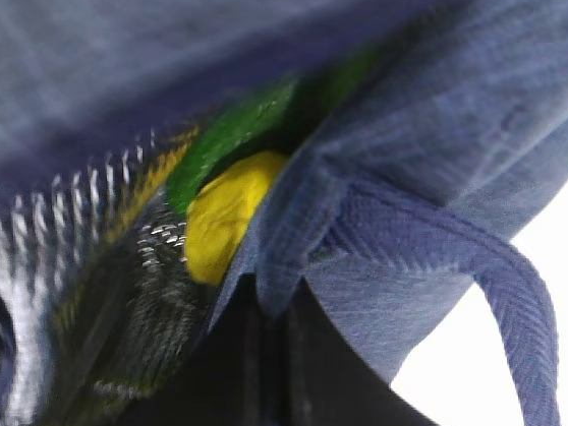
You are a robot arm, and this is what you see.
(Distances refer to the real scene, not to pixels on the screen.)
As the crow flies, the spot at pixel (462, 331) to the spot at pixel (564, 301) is 56 mm.
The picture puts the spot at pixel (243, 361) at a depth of 81 mm.
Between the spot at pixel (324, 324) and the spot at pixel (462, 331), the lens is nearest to the spot at pixel (324, 324).
